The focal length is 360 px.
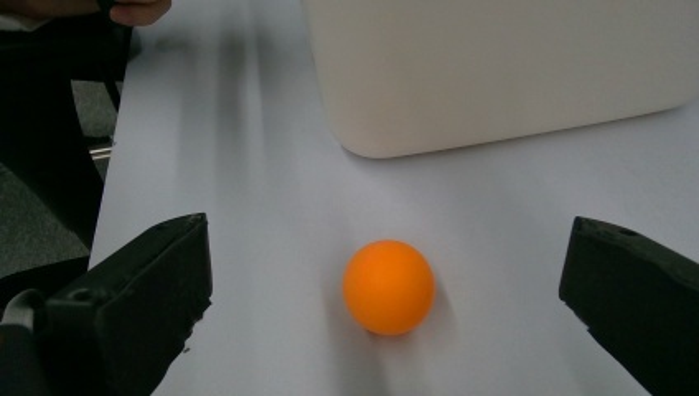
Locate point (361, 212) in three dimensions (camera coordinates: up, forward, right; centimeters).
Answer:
(-0.8, 20.2, 0.7)

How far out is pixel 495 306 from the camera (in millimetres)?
168

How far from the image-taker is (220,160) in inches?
9.07

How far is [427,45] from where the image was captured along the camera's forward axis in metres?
0.150

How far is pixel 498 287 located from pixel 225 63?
10.05 inches

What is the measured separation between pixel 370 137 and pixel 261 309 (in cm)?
10.5

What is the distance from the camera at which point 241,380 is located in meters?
0.157

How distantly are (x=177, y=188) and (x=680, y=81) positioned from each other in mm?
298

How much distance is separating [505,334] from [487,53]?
12.6cm

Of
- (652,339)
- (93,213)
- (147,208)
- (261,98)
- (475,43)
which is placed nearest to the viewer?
(652,339)

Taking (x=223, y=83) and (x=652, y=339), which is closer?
(x=652, y=339)

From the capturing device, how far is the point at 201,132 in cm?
24.5

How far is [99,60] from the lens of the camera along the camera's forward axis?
0.839ft

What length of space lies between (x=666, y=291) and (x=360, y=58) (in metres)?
0.129

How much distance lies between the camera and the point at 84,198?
0.374 meters

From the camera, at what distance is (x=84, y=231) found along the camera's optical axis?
412 millimetres

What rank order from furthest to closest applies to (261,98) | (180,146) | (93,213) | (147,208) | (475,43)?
(93,213) → (261,98) → (180,146) → (147,208) → (475,43)

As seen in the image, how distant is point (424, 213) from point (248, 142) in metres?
0.124

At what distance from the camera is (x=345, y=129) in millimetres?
196

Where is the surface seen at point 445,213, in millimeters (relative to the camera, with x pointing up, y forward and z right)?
(-9, 199, 54)

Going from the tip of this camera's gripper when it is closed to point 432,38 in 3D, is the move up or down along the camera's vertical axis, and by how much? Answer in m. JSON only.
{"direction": "up", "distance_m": 0.072}

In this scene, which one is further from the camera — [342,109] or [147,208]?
[147,208]

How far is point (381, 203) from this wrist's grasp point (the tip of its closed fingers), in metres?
0.093

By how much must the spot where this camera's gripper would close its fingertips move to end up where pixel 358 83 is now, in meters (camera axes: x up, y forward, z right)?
(0.059, 0.053, -0.004)

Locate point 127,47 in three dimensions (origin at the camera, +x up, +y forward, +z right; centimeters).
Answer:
(12.2, 28.8, -17.9)

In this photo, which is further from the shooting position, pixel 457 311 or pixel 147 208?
pixel 147 208

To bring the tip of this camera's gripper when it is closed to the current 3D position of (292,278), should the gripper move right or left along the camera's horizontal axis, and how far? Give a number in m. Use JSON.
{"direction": "left", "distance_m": 0.038}
